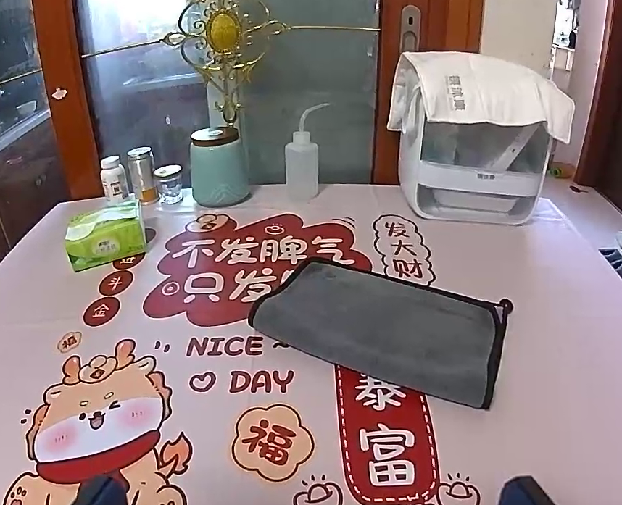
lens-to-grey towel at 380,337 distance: 52 cm
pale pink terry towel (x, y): Not in this picture
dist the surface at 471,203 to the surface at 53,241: 80 cm
